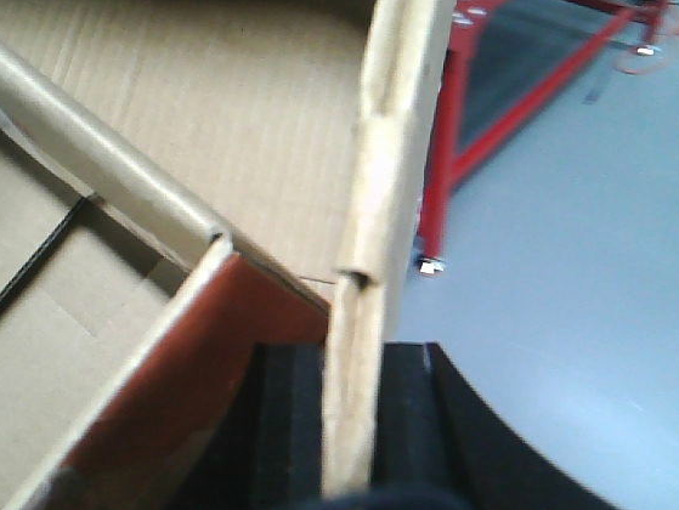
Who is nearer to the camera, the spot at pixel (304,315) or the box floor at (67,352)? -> the spot at pixel (304,315)
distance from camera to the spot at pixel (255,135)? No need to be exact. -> approximately 0.30 metres
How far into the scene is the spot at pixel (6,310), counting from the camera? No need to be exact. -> approximately 0.30 metres
